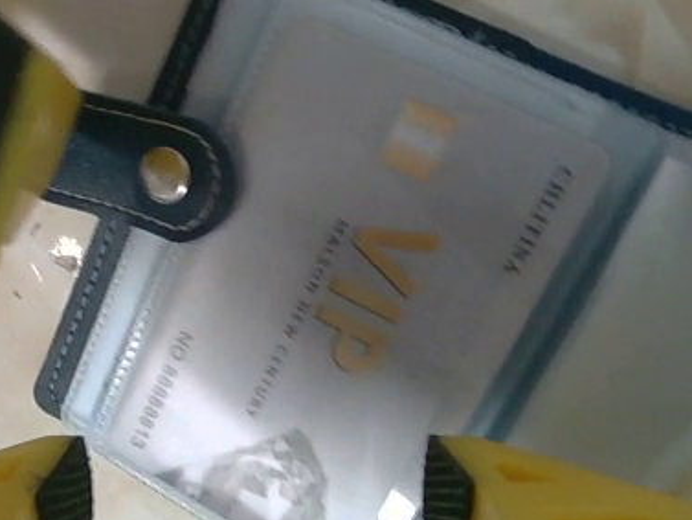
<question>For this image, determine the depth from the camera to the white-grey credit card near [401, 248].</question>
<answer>4.9 inches</answer>
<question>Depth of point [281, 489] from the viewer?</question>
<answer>5.6 inches</answer>
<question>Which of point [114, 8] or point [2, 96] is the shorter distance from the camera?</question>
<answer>point [2, 96]</answer>
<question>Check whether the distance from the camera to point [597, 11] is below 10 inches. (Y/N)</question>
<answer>Y</answer>
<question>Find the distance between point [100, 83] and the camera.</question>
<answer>5.3 inches</answer>
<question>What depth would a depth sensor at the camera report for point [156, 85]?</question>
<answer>5.2 inches</answer>
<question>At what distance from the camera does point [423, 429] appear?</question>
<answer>5.2 inches</answer>
